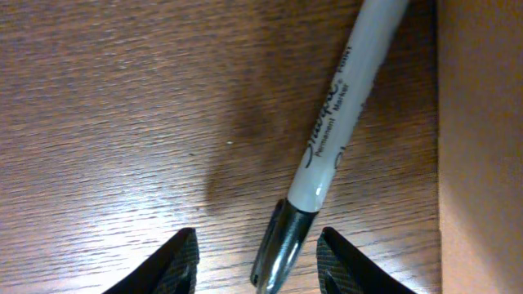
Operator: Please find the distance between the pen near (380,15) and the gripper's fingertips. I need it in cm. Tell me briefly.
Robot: The pen sits 8.1 cm from the gripper's fingertips.
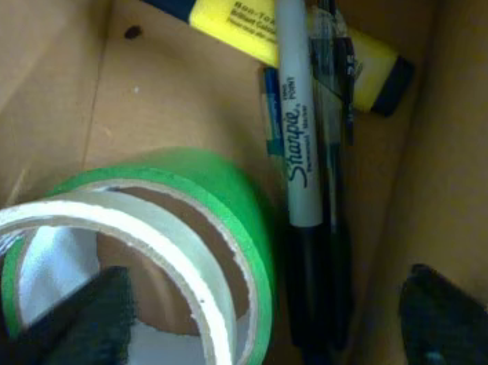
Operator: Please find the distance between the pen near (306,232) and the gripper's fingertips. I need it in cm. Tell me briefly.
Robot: The pen near (306,232) sits 6.7 cm from the gripper's fingertips.
